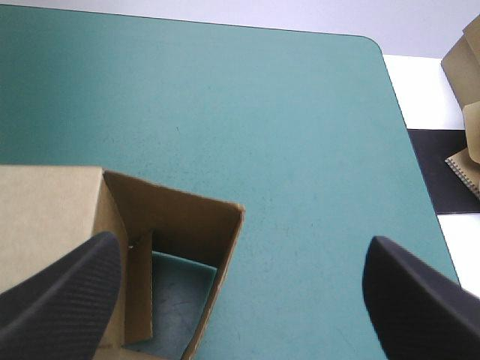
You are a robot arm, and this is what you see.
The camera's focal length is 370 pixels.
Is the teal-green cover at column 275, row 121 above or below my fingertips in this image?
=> above
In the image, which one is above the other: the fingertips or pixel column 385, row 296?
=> the fingertips
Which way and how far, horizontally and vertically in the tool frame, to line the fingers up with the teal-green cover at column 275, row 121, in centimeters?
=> 5.2 cm right; 6.4 cm down
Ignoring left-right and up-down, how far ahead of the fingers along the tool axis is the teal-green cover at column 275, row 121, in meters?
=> around 0.430 m
